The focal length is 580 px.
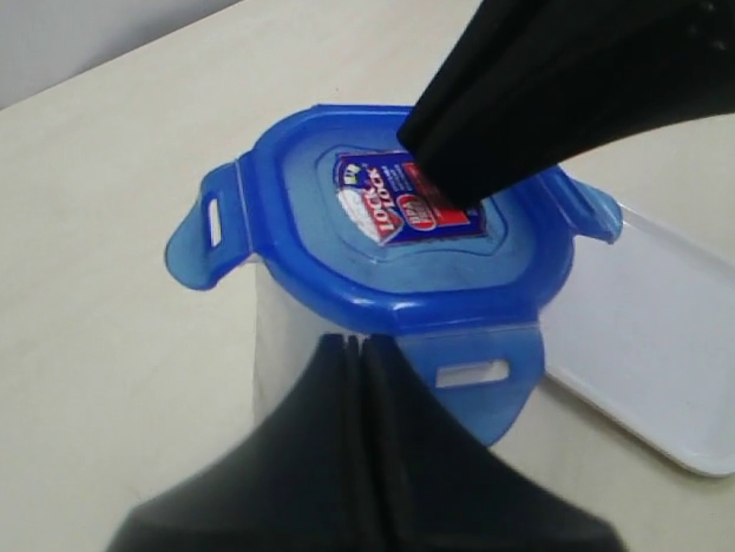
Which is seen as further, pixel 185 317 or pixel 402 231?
pixel 185 317

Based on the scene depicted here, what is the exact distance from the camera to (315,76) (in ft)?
1.74

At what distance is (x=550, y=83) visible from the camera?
124 millimetres

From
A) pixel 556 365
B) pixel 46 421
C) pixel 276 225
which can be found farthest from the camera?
pixel 556 365

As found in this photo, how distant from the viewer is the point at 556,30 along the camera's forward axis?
0.12 metres

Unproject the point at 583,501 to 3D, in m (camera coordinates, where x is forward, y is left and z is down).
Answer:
(0.295, -0.106, 0.111)

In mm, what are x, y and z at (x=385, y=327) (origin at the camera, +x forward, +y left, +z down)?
(123, -4, 11)

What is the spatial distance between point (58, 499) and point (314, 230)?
0.657 ft

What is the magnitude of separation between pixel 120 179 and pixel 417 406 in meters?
0.36

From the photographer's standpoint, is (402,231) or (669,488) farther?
(669,488)

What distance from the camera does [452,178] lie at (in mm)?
146

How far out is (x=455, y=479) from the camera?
68 mm

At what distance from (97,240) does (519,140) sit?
29.8 cm

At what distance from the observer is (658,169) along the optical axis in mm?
521

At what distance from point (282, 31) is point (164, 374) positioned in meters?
0.41

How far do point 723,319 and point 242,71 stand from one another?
428mm

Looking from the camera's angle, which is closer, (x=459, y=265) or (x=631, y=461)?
(x=459, y=265)

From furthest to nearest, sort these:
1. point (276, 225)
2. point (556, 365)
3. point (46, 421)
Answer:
point (556, 365)
point (46, 421)
point (276, 225)

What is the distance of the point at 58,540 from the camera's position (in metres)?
0.24

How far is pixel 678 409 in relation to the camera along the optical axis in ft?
1.12

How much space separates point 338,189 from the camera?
14.6cm

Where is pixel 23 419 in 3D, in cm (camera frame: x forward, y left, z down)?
(27.5, 16.0, 6.6)

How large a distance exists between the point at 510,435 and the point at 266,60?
39.8 centimetres
